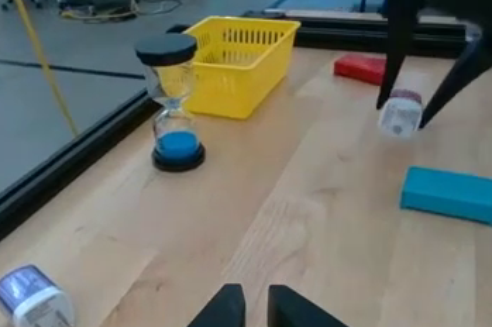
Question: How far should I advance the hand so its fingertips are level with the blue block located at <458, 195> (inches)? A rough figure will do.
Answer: Around 8 in

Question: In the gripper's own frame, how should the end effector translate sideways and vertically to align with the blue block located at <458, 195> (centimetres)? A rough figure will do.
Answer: Right by 15 cm; down by 3 cm

